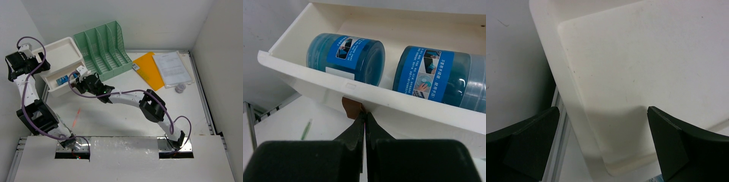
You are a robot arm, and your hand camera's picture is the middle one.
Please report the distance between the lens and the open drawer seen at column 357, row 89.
The open drawer seen at column 357, row 89 is at a depth of 116 millimeters.

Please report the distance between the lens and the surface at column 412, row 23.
The surface at column 412, row 23 is at a depth of 200 millimeters.

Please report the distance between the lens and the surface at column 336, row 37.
The surface at column 336, row 37 is at a depth of 148 millimeters.

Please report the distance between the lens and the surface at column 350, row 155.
The surface at column 350, row 155 is at a depth of 43 millimeters.

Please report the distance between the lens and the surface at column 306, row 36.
The surface at column 306, row 36 is at a depth of 198 millimeters.

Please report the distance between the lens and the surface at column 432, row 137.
The surface at column 432, row 137 is at a depth of 128 millimeters.

